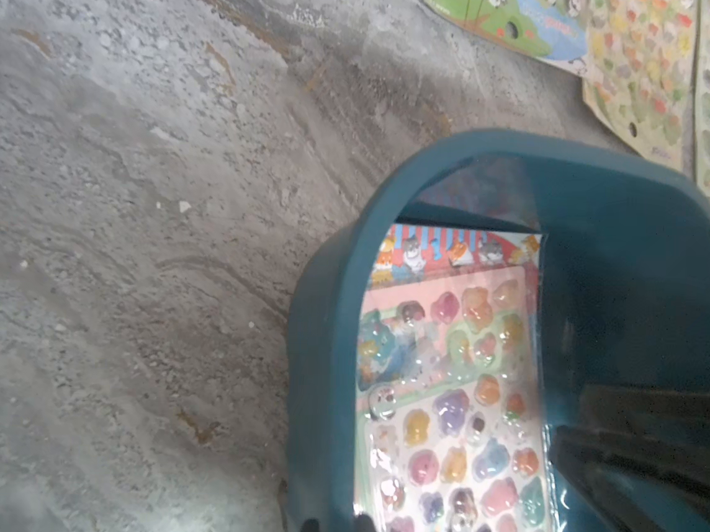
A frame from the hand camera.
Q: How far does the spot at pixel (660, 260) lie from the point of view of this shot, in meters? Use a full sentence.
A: The camera sees the spot at pixel (660, 260) at a depth of 0.158 meters.
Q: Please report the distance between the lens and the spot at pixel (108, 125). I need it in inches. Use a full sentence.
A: From the lens, the spot at pixel (108, 125) is about 4.9 inches away.
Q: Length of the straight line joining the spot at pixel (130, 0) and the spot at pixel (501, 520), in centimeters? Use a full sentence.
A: The segment joining the spot at pixel (130, 0) and the spot at pixel (501, 520) has a length of 21.1 centimeters.
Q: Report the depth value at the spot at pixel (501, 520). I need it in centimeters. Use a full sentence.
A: Looking through the camera, the spot at pixel (501, 520) is about 15.8 centimeters away.
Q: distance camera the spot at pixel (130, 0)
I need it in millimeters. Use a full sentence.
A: The distance from the camera to the spot at pixel (130, 0) is 130 millimeters.
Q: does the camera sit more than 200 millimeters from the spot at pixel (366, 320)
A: no
